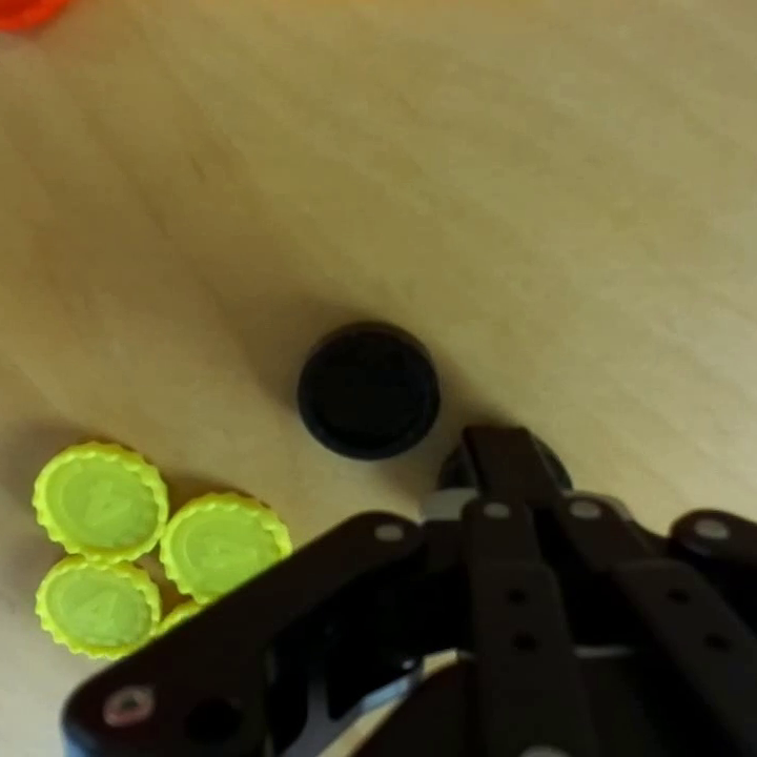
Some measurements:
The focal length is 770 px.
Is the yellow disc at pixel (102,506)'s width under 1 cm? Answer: No.
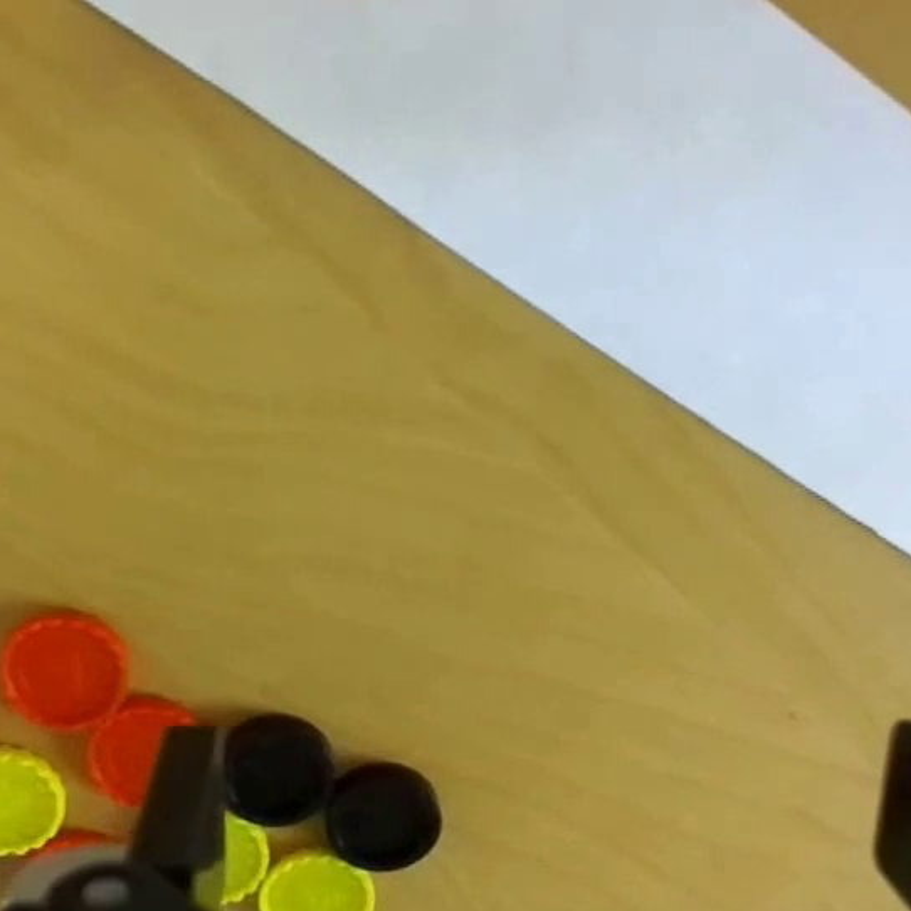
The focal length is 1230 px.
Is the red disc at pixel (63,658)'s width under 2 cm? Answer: No.
